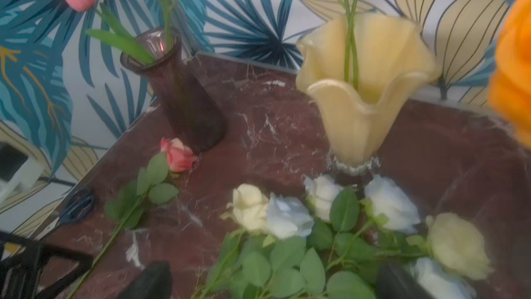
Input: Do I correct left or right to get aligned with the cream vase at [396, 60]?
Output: Right, as far as I can tell.
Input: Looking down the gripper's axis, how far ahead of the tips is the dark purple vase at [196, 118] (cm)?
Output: 37.9 cm along the approach axis.
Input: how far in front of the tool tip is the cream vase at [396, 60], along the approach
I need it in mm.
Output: Still 248 mm.
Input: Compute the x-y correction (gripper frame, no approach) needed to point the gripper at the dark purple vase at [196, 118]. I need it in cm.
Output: Go 14.3 cm left and 12.0 cm down.
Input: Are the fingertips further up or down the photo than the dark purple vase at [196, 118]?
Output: The fingertips are further down in the photo.
